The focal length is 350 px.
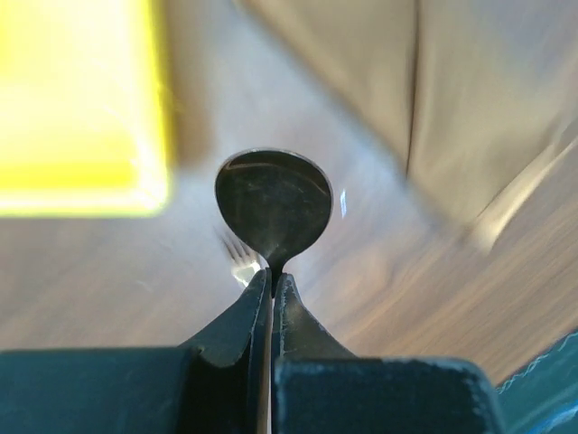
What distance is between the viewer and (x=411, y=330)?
0.31m

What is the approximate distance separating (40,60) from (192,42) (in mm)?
105

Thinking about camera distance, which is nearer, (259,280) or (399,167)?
(259,280)

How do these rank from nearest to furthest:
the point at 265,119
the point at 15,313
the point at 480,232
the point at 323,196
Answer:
the point at 323,196 < the point at 265,119 < the point at 480,232 < the point at 15,313

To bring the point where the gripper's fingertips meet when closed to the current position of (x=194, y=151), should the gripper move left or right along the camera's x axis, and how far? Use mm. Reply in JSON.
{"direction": "left", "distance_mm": 66}

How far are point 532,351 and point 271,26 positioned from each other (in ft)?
1.14

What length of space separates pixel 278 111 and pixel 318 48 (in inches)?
1.96

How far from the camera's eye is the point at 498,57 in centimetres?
24.0

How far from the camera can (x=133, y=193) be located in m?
0.21

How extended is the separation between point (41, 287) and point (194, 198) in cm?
15.6

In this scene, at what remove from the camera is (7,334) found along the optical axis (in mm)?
306

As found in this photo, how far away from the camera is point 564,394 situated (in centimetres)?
32.4

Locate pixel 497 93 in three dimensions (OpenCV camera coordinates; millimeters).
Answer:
(143, -90, 247)

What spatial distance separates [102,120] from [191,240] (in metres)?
0.11

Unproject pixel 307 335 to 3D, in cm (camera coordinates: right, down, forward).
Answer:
(0.3, 2.7, 8.1)

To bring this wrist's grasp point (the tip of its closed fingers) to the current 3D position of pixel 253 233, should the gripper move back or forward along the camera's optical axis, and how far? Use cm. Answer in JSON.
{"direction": "back", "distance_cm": 1.9}

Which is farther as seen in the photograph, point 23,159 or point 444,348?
point 444,348

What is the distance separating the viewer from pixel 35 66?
0.782 feet

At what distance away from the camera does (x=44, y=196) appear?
0.22m

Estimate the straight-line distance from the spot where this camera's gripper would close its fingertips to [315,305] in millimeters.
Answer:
159

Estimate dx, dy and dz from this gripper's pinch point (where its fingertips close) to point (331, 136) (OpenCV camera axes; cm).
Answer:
(3.5, -8.5, 10.7)

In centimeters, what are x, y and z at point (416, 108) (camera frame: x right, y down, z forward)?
(8.7, -7.9, 24.9)

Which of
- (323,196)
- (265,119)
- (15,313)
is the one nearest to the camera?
(323,196)

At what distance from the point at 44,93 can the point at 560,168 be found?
1.247 ft

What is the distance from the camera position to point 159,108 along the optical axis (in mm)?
247

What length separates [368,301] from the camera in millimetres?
297
